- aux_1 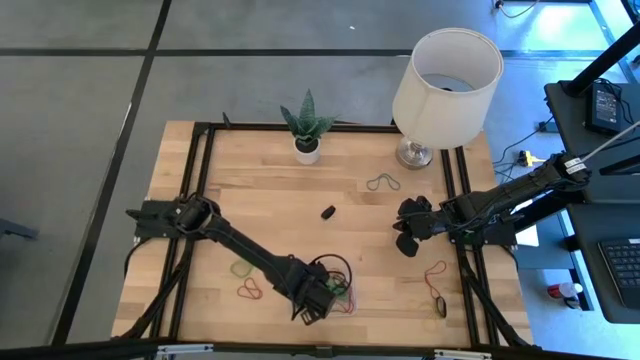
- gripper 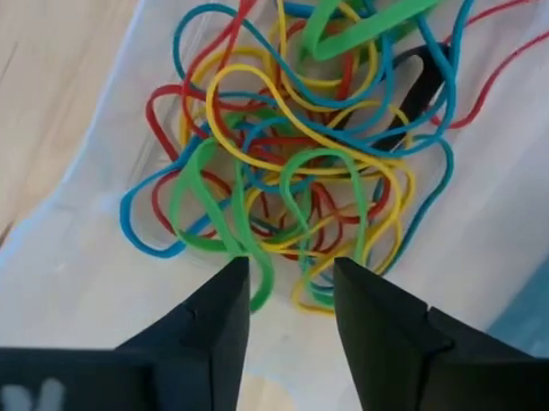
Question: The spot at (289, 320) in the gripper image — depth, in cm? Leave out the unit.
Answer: 17.9

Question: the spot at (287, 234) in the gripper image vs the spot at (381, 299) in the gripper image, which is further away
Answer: spot at (287, 234) in the gripper image

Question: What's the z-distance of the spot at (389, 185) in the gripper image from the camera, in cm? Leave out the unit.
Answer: 13.8

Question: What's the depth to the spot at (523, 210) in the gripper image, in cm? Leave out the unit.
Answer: 17.9

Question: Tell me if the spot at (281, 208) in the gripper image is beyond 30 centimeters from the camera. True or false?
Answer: false

